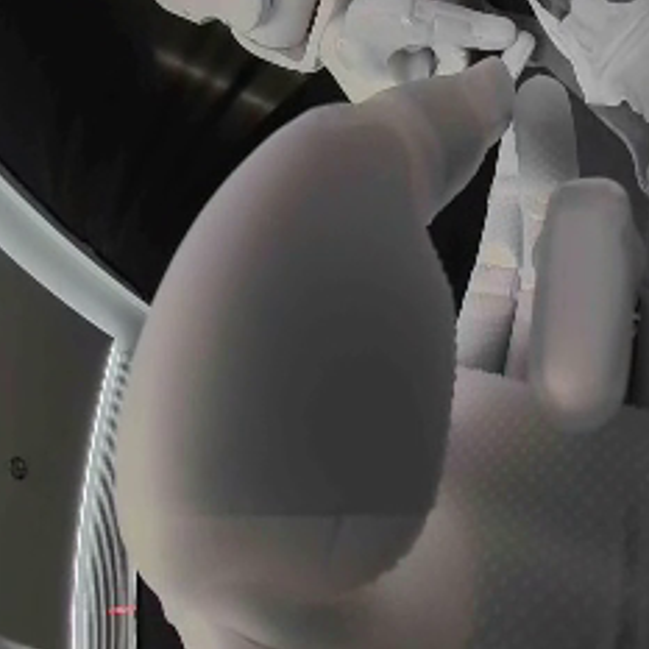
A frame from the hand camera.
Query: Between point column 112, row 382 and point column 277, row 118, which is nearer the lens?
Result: point column 277, row 118
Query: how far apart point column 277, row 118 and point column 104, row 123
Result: 0.66 m
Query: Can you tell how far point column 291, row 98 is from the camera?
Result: 1.23 m
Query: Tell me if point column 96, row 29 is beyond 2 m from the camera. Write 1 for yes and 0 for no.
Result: 0
